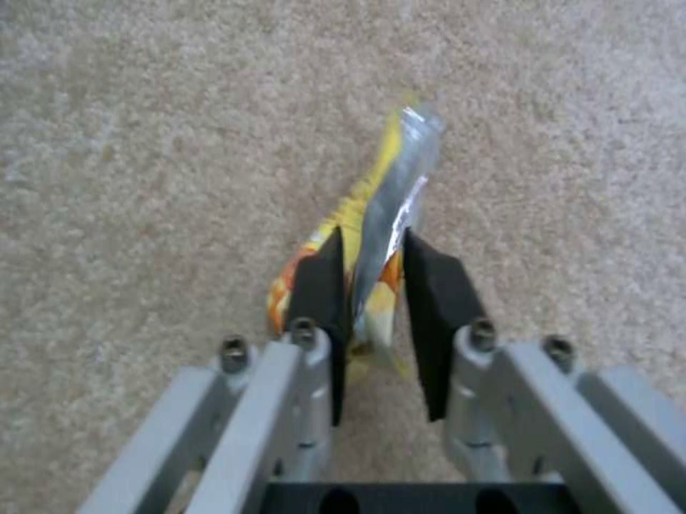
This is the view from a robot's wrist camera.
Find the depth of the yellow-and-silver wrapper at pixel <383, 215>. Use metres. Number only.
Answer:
0.127
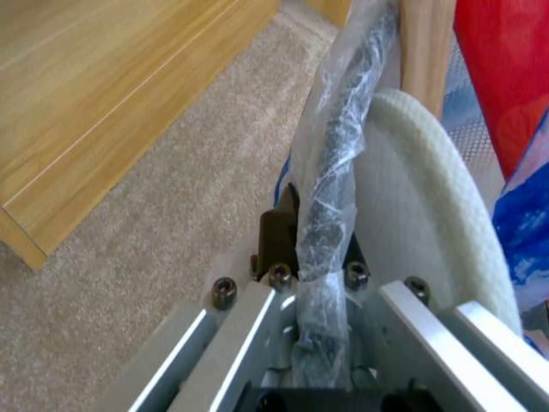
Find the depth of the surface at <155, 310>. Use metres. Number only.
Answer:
0.333
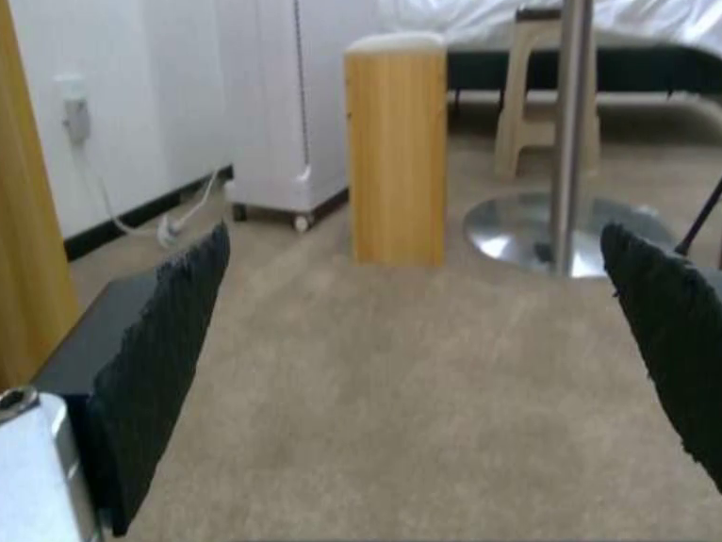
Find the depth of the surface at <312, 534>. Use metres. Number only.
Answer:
0.573
